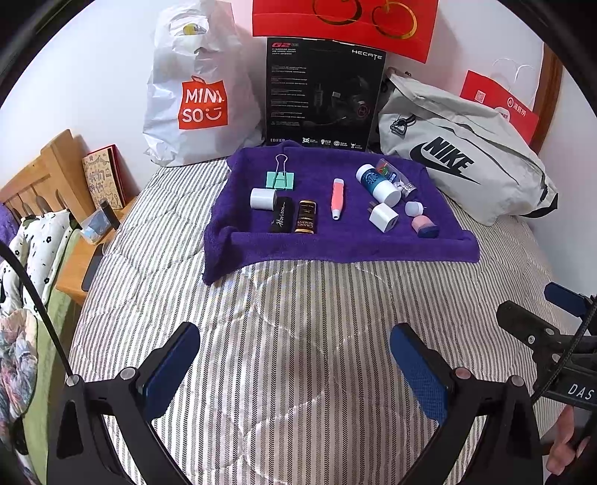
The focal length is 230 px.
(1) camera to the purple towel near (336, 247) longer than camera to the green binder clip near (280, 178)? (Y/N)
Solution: N
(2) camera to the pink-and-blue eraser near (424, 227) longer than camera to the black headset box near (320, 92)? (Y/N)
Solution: N
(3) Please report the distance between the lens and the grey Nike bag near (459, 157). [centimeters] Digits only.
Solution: 29.7
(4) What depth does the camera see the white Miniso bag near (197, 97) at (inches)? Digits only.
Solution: 10.6
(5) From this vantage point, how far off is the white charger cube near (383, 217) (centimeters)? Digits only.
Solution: 27.6
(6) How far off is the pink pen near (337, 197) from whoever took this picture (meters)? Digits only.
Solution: 0.311
